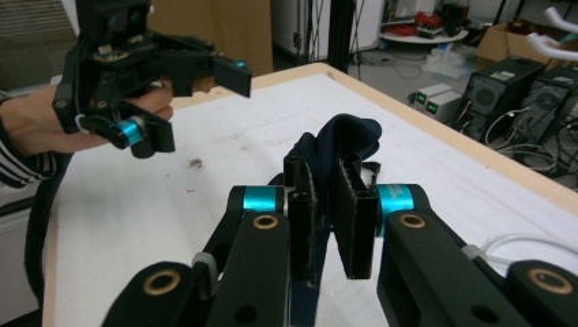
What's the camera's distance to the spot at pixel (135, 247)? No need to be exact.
31 centimeters
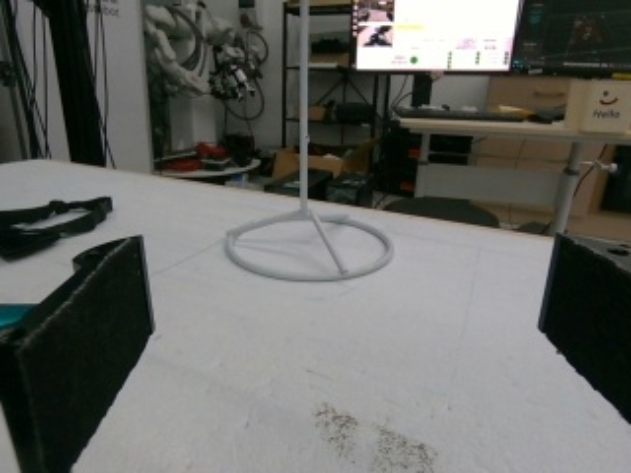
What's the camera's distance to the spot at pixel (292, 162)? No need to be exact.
281 centimeters
